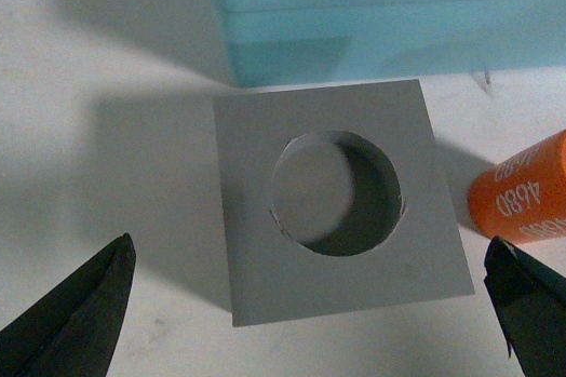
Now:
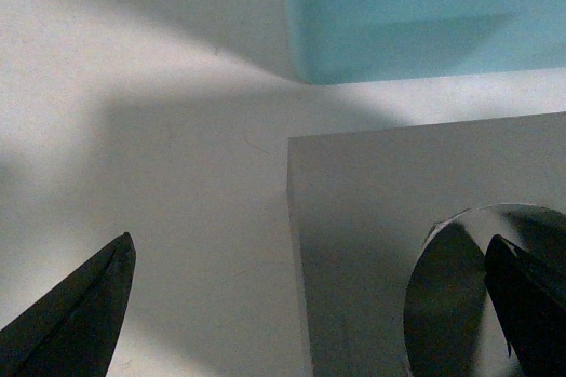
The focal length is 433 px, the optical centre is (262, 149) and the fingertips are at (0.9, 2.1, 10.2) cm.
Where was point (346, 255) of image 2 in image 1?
[242, 164]
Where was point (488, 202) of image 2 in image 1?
[318, 130]
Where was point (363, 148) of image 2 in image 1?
[253, 104]
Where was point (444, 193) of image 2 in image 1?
[295, 127]
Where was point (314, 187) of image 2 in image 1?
[226, 127]
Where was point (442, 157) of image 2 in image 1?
[296, 107]
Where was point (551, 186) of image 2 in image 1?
[351, 120]
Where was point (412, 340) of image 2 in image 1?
[279, 209]
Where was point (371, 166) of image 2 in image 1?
[256, 114]
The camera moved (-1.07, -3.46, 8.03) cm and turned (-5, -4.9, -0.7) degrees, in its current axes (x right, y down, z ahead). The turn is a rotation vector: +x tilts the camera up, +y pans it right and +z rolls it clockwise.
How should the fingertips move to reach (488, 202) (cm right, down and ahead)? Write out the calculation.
In image 1: (318, 130)
Lens distortion: small
With the camera's turn undone = (318, 130) rotated by (5, 4.9, 0.7) degrees = (357, 92)
Disparity in x = 357 - 488 = -131 px
Pixels from centre = 357 - 262 = 95 px
Depth = (focal length × move right - pixels from centre × move ahead) / disparity = (433 × (-1.07) - 95 × 8.03) / (-131) = (-463.31 - 762.85) / (-131) = -1226.16 / (-131) = 9.4 cm
Right of the camera = (x - centre x) × depth / focal length = (488 - 262) × 9.4 / 433 = 4.9 cm
Down from the camera = (y - centre y) × depth / focal length = (202 - 149) × 9.4 / 433 = 1.2 cm
From the fingertips = (right, down, depth) - fingertips = (4.9, 1.2, 9.4) - (0.9, 2.1, 10.2) = (4.0, -0.9, -0.8) cm
Would the fingertips close on that exact spot? maybe
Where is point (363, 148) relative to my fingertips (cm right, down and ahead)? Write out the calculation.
In image 1: (253, 104)
Lens distortion: small
With the camera's turn undone = (253, 104) rotated by (5, 4.9, 0.7) degrees = (291, 65)
Disparity in y = 65 - 148 = -83 px
Pixels from centre = 65 - 149 = -84 px
Depth = (focal length × move down - pixels from centre × move ahead) / disparity = (433 × (-3.46) - (-84) × 8.03) / (-83) = (-1498.18 - (-674.52)) / (-83) = -823.66 / (-83) = 9.9 cm
Right of the camera = (x - centre x) × depth / focal length = (363 - 262) × 9.9 / 433 = 2.3 cm
Down from the camera = (y - centre y) × depth / focal length = (148 - 149) × 9.9 / 433 = 0.0 cm
From the fingertips = (right, down, depth) - fingertips = (2.3, 0.0, 9.9) - (0.9, 2.1, 10.2) = (1.4, -2.1, -0.3) cm
Would the fingertips close on that exact spot? no
